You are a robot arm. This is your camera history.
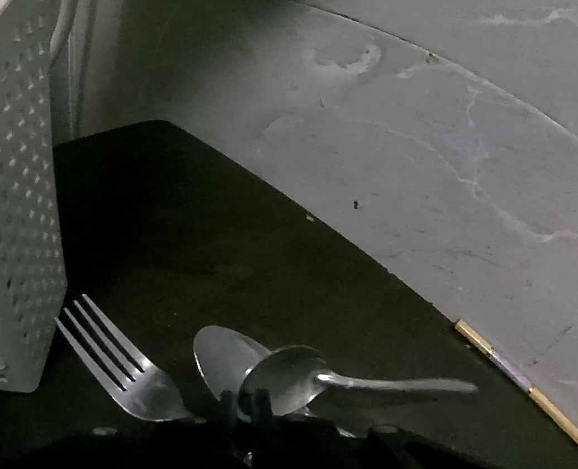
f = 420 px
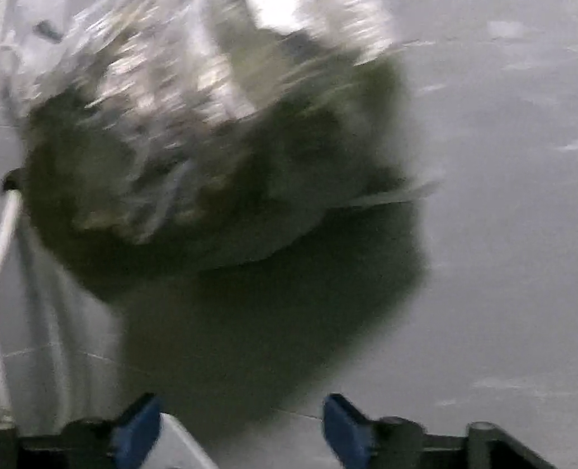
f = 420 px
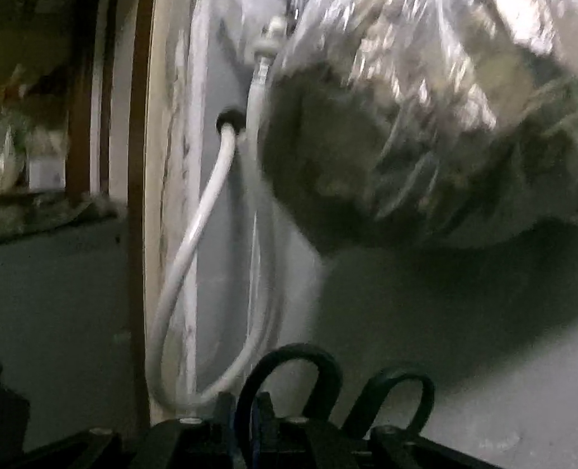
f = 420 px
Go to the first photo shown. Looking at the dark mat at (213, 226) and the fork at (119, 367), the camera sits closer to the fork.
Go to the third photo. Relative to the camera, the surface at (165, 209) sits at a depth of 0.548 m.
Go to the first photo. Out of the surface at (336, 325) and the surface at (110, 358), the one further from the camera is the surface at (336, 325).
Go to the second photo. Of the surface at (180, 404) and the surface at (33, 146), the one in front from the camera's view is the surface at (33, 146).
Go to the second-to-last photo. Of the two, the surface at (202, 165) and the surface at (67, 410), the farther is the surface at (67, 410).
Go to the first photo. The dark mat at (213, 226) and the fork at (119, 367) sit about 0.116 m from each other.
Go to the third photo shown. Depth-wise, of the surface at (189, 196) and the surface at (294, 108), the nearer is the surface at (294, 108).
